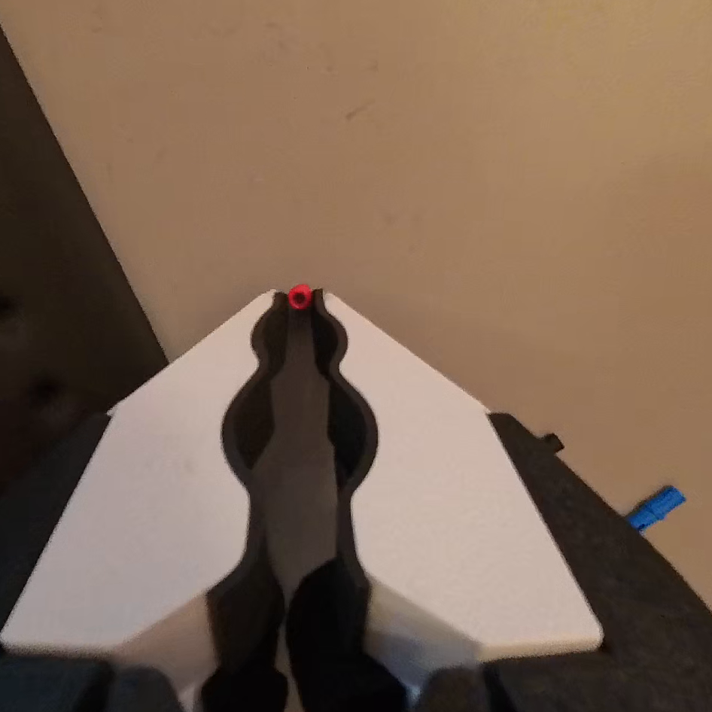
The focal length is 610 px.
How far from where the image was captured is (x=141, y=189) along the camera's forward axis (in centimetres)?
14.7

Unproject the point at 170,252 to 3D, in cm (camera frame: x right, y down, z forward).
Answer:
(-4.8, -2.6, 15.1)

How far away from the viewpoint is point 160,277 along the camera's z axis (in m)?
0.153

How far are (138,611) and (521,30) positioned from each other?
142 millimetres

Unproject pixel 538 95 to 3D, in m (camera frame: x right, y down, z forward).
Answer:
(0.041, -0.061, 0.146)

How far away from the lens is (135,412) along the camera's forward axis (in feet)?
0.306

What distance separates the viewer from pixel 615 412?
16.7cm

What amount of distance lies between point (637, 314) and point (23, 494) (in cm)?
14.5

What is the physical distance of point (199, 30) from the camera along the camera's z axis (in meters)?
0.139

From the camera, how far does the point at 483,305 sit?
0.158 metres

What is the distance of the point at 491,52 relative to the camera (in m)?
0.143

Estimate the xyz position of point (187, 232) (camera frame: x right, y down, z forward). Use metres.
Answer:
(-0.044, -0.031, 0.150)

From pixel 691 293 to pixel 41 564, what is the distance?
0.156 meters

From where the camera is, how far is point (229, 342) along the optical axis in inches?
4.38

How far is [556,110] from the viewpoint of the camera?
0.147 metres
